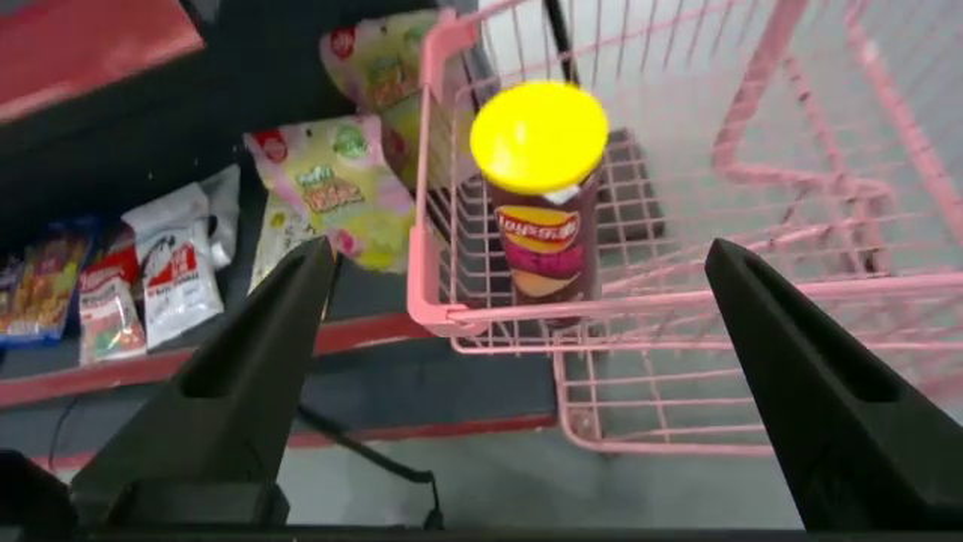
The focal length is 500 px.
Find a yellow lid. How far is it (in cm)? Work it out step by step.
Position in the image: (539, 128)
Edge pixels: (471, 137), (607, 137)
Size in pixels = 607 - 471 = 136 px
True size ≈ 6.9 cm
Distance = focal length · true size / size in pixels = 500 · 6.9 / 136 = 25.4 cm
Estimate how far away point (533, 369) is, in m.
0.917
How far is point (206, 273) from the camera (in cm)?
70.1
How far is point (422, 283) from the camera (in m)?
0.339
